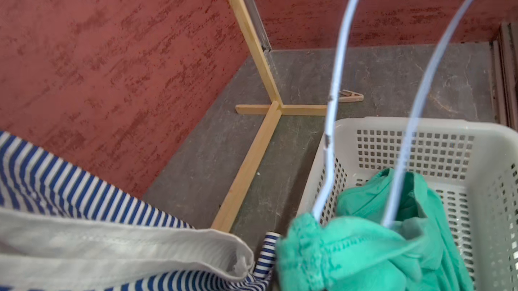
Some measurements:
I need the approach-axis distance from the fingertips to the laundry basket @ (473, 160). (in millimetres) 238
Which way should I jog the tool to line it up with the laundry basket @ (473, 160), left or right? right
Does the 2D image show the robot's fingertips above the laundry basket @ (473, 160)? no
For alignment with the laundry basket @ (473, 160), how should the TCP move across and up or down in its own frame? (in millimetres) right: 263, down: 107
